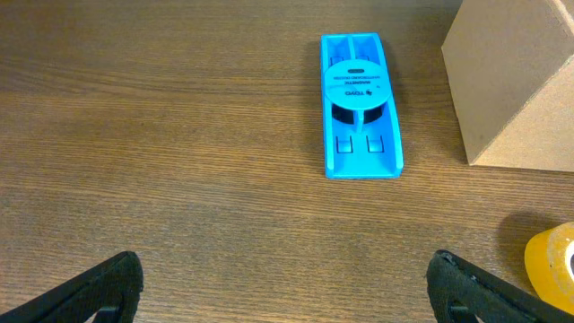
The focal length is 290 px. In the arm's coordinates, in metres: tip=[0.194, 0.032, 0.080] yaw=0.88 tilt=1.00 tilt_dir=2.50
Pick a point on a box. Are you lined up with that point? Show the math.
Box: pixel (508, 43)
Where the gripper would land if lowered vertically: (296, 298)
Gap right in the image ≈ 0.131 m
Gap up in the image ≈ 0.130 m
Image right, in the arm's axes = (cos(yaw), sin(yaw)) = (cos(0.88), sin(0.88)) = (0.637, 0.771)
Image up, in the arm's axes = (-sin(yaw), cos(yaw)) = (-0.771, 0.637)
Move = gap right × image right + gap up × image up = 0.131 × (0.637, 0.771) + 0.130 × (-0.771, 0.637) = (-0.017, 0.184) m
Target = tip + move = (0.194, 0.032) + (-0.017, 0.184) = (0.177, 0.216) m
Distance to move = √((-0.017)² + 0.184²) = 0.185 m
Lined up (within 0.02 m)? 0.185 ≥ 0.02, so no
